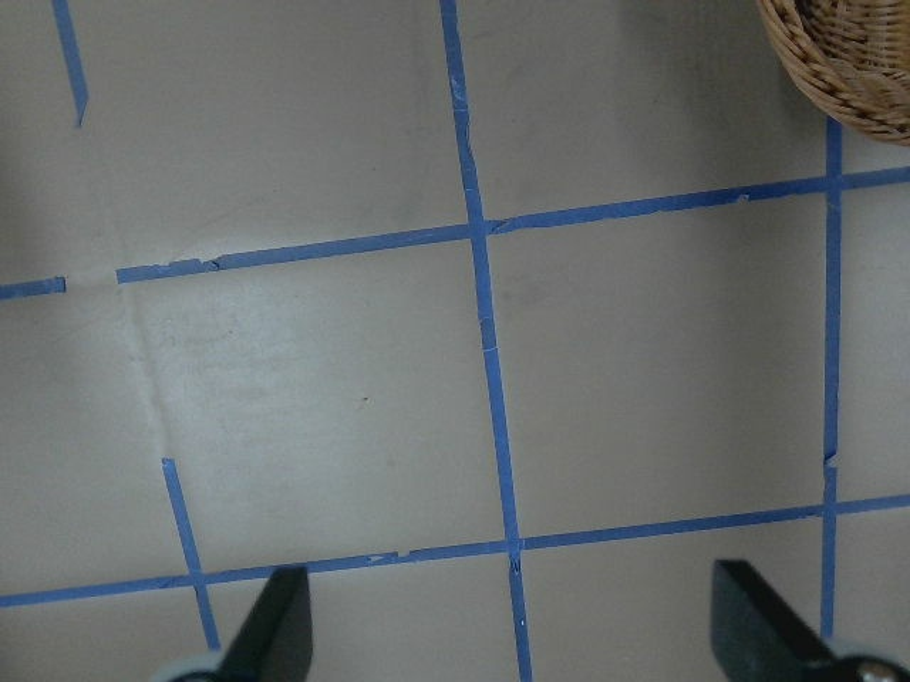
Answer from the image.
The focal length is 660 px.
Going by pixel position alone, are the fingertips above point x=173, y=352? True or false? false
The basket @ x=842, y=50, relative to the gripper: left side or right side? right
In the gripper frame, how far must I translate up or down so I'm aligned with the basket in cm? up by 20.7 cm
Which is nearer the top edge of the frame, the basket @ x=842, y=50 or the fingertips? the basket @ x=842, y=50
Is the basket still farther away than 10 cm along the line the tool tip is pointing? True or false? true
